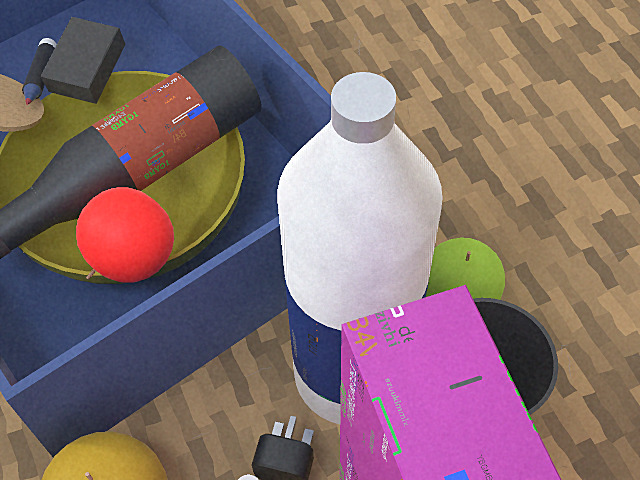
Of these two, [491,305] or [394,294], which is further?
[491,305]

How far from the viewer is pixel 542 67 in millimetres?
838

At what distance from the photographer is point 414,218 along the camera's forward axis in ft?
1.51

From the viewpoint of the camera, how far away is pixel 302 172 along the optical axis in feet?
1.51

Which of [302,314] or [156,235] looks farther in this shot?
[156,235]

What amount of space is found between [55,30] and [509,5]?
438 mm

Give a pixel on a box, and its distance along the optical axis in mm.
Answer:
(83, 60), 729 mm

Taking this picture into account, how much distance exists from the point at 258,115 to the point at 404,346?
456mm

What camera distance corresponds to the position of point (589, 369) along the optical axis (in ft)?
2.23

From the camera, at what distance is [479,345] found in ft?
1.24

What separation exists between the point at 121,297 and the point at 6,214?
115 mm

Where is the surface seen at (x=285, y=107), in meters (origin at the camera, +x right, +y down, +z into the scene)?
(-0.028, -0.107, 0.736)

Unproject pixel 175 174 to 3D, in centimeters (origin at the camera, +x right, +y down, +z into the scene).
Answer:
(-12.3, -5.6, 77.0)

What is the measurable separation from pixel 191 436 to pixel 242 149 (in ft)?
0.73

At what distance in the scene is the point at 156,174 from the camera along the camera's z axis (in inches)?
26.54

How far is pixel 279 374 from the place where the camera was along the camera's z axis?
26.82 inches

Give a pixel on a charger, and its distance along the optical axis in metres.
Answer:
(283, 454), 0.611 metres

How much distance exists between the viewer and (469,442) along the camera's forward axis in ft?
1.17

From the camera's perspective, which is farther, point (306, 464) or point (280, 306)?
point (280, 306)
